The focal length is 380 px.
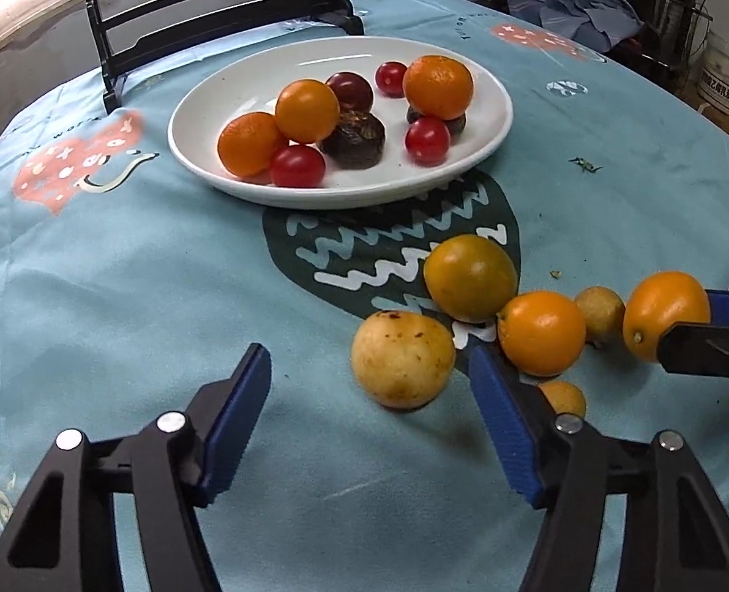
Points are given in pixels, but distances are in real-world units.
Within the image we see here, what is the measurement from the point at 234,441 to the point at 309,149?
0.541 ft

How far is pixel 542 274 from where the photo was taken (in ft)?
0.604

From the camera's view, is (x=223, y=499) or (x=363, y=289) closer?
(x=223, y=499)

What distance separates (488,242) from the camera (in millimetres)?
156

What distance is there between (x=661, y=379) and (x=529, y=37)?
471mm

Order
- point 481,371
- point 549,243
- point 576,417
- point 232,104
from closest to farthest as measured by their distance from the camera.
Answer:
point 576,417 → point 481,371 → point 549,243 → point 232,104

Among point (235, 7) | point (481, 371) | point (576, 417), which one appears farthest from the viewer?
point (235, 7)

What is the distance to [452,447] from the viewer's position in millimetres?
135

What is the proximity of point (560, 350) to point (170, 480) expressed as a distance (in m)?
0.134

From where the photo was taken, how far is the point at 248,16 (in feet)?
1.292

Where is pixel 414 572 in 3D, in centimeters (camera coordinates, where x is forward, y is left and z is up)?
(10.9, -1.7, -10.1)

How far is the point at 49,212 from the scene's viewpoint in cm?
22.0

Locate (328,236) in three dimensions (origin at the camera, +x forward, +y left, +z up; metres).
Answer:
(0.192, 0.018, 0.030)

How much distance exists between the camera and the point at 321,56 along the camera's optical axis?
1.033 feet

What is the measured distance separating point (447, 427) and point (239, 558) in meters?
0.097

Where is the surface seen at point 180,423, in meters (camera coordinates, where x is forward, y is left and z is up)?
(0.074, 0.041, -0.029)

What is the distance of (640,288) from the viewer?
0.117 meters

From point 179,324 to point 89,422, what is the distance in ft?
0.231

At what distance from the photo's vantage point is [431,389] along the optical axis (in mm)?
129

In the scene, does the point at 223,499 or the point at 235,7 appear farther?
the point at 235,7

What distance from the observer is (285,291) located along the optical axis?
18.2cm

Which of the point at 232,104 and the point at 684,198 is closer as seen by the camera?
the point at 684,198

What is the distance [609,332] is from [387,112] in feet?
0.743
